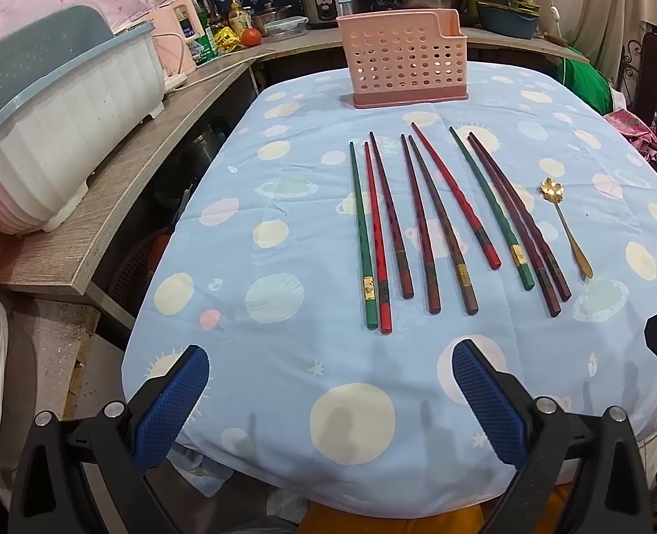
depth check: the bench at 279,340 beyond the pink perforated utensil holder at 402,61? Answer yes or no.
No.
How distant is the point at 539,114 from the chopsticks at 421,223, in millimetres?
Around 321 mm.
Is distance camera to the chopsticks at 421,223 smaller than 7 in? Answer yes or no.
No.
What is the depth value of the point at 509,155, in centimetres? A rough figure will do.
Around 28 cm.
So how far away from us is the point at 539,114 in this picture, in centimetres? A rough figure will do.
Around 33 cm.
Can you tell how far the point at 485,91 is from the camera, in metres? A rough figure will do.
Around 0.39 m.
